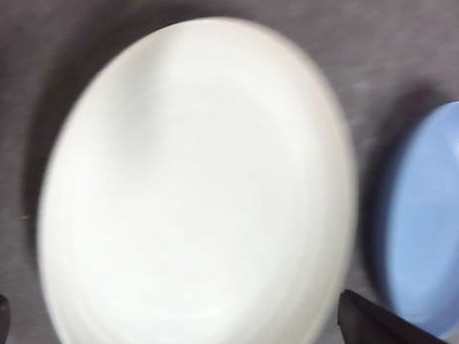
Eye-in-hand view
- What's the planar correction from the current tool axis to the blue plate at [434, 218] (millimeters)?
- Right: 219 mm; down: 78 mm.
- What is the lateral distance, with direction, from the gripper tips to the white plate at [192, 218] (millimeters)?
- Right: 8 mm.
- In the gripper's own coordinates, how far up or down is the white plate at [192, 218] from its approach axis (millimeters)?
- Down: 25 mm.
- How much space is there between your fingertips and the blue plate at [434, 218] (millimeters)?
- 338 mm.
